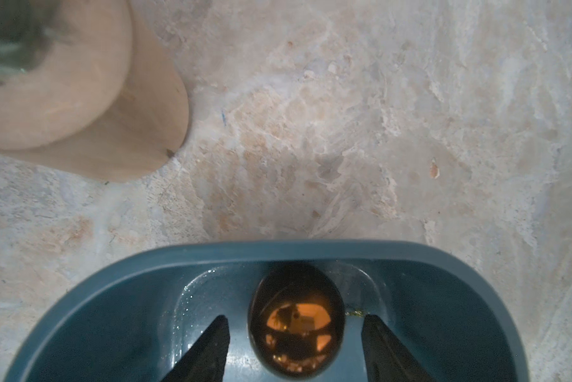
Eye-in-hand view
Can you tell me how I should move the hand, sideways, vertically and forward or back, to get to the shiny copper-bronze ball ornament at x=296, y=309? Reply in plain English. Answer: Head 0.000 m to the right, 0.009 m up and 0.000 m forward.
